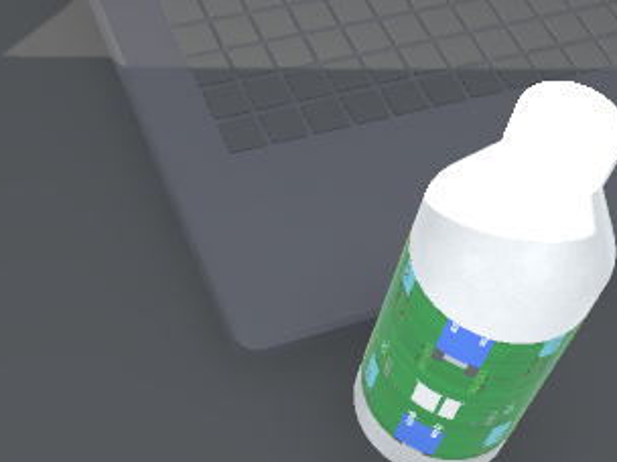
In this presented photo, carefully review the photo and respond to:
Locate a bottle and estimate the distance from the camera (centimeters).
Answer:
(492, 284), 32.7 centimeters

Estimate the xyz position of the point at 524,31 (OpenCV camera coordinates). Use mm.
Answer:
(100, -93, 542)

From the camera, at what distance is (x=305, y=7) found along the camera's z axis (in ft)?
1.741

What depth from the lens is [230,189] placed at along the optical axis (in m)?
0.465

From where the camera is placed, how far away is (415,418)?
39.2 centimetres

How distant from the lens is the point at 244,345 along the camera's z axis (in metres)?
0.427

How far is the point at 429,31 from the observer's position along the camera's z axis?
53.4 cm

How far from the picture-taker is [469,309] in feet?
1.100

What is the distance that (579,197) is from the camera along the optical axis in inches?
12.39

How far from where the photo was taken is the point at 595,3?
561 mm
